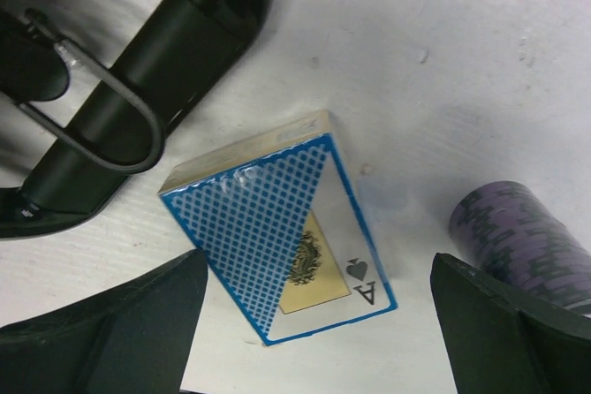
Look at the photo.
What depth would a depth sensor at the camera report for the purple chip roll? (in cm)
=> 13.6cm from the camera.
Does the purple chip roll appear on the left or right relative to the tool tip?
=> right
